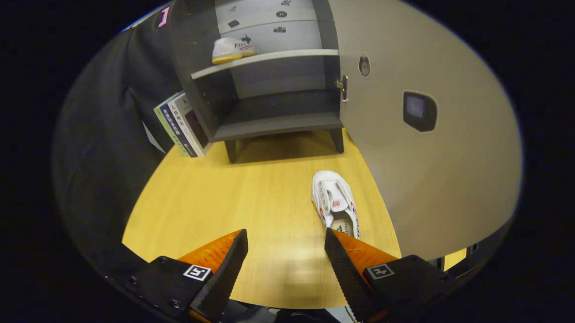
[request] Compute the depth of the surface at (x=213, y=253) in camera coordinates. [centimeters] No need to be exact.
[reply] I'd estimate 8 centimeters.
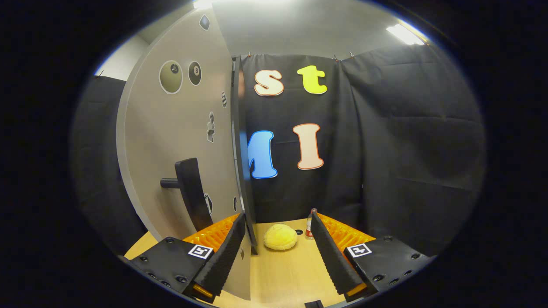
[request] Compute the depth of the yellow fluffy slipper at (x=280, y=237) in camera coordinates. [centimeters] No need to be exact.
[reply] I'd estimate 58 centimeters.
